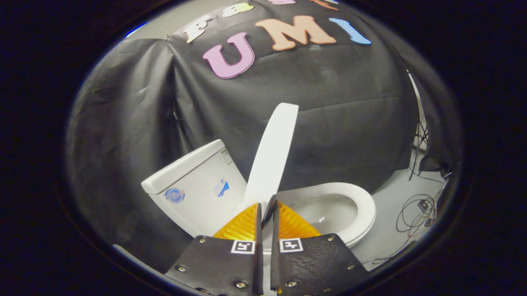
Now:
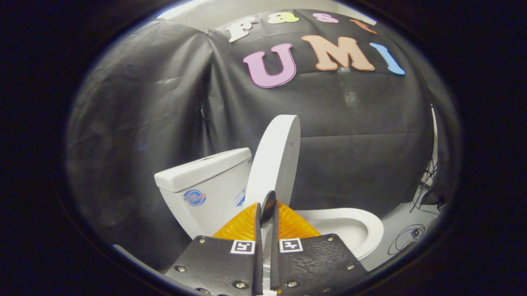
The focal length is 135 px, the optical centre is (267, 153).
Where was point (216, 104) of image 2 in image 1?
[185, 104]
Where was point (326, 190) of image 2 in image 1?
[312, 165]
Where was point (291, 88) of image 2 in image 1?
[253, 73]
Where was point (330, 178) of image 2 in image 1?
[312, 152]
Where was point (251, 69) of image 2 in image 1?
[212, 63]
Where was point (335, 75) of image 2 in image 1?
[294, 52]
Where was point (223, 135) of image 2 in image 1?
[198, 131]
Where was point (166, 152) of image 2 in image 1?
[149, 161]
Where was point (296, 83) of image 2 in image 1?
[257, 68]
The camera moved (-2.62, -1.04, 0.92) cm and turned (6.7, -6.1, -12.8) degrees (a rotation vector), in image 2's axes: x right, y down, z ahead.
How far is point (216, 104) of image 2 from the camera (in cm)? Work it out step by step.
Match in image 1: (185, 104)
Lens distortion: too large to triangulate
Depth by eye ≈ 57.7 cm
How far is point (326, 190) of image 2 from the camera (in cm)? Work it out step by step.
Match in image 1: (312, 165)
Lens distortion: too large to triangulate
Depth by eye ≈ 52.6 cm
